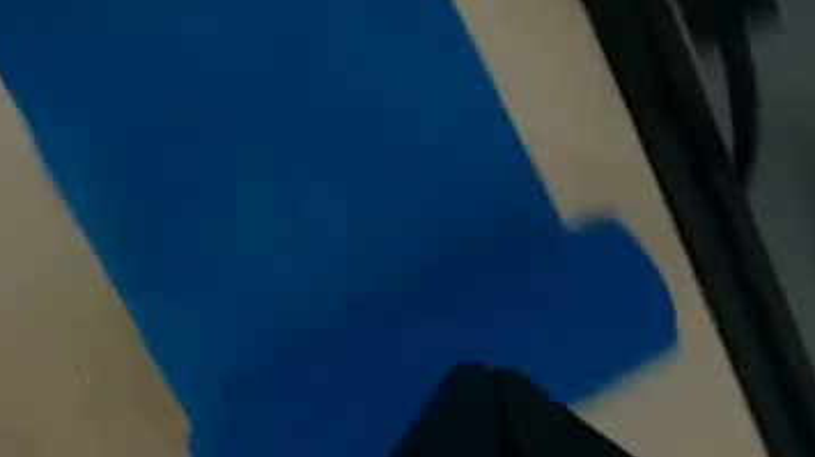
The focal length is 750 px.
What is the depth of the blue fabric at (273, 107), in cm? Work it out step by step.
Actual size ≈ 9.9 cm
Endpoints: (73, 209), (456, 14)
Apparent size = √((456 − 73)² + (209 − 14)²) = 430 px
Depth = focal length × actual size / apparent size = 750 × 9.9 / 430 = 17.3 cm
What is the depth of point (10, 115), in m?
0.163
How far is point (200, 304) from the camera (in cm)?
17.2
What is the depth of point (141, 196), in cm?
16.9
